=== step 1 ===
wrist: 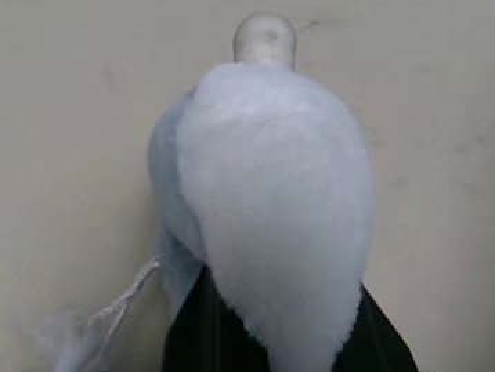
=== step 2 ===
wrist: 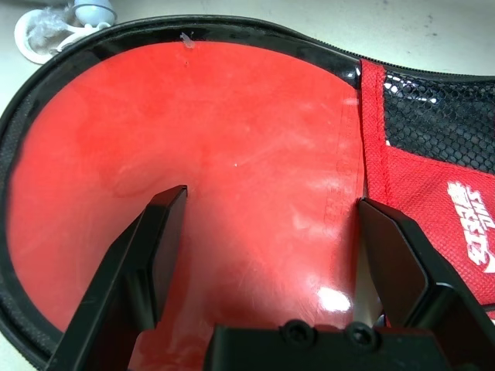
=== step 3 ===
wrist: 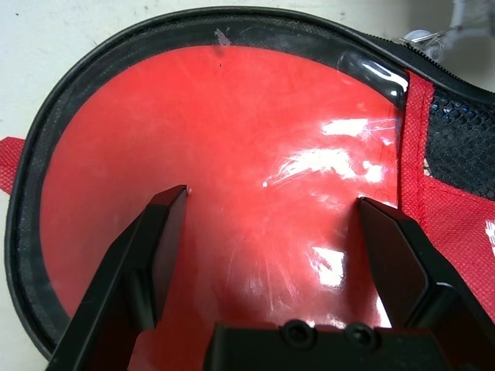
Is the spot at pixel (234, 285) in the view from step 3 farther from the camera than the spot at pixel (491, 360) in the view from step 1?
no

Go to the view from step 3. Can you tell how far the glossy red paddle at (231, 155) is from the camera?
around 0.138 metres

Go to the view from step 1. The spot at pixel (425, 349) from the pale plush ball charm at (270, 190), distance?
around 0.107 metres

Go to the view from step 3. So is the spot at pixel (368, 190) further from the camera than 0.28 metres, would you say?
no

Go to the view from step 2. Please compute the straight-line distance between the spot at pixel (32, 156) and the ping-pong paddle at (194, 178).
around 0.074 metres

